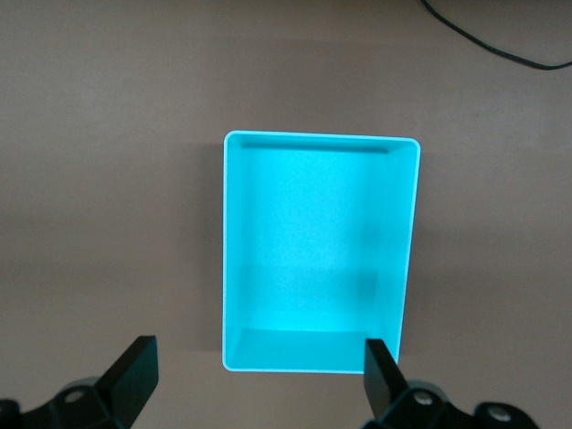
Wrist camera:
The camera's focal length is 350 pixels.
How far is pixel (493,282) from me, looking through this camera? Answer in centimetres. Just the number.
51.9
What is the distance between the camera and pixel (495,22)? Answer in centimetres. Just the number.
46.2
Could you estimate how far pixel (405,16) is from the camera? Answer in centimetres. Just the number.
46.0
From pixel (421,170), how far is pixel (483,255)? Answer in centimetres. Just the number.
15.8
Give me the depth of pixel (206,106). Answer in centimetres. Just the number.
47.5
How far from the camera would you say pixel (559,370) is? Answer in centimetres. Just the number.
54.3
